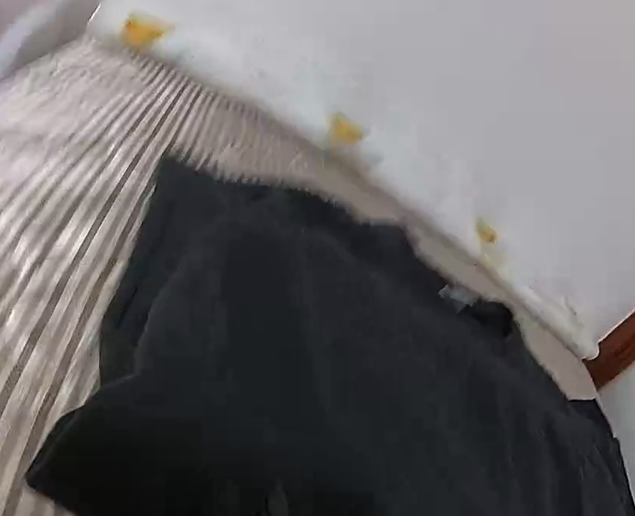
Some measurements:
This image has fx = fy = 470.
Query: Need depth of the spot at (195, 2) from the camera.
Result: Roughly 46.6 centimeters.
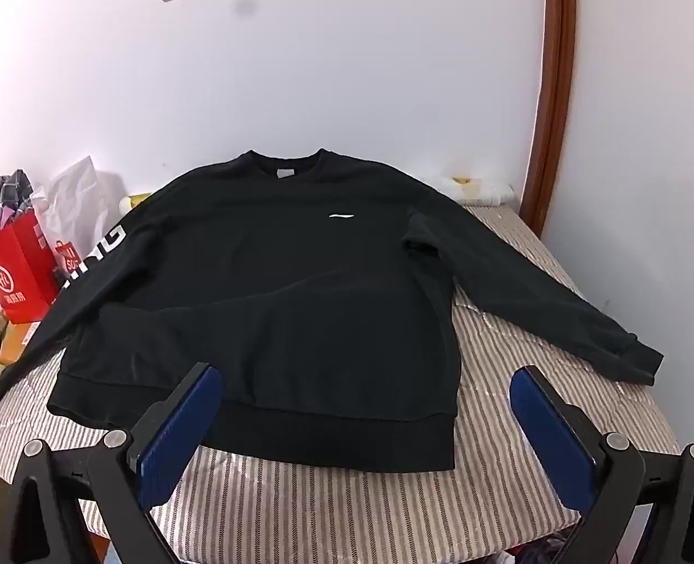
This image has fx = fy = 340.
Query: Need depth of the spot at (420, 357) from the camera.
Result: Roughly 35.4 centimeters.
